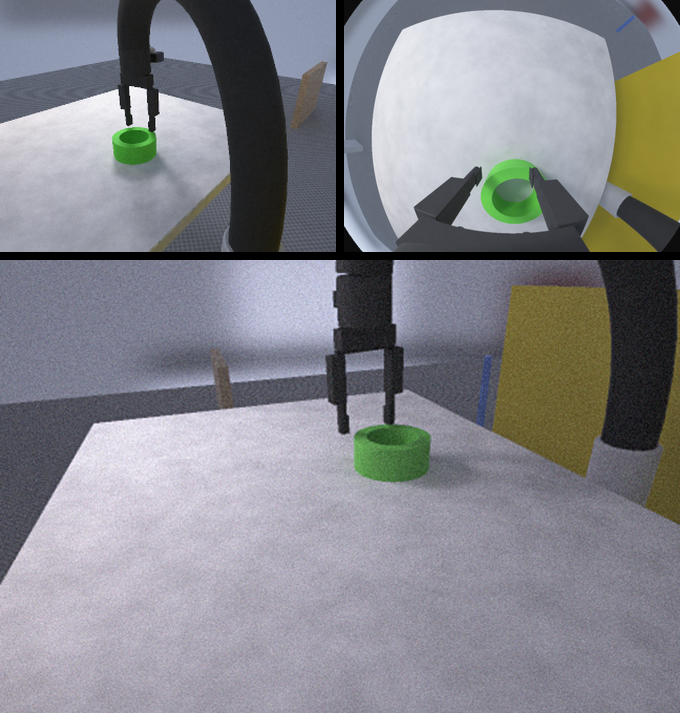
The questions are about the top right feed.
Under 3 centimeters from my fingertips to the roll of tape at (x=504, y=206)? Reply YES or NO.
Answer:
NO
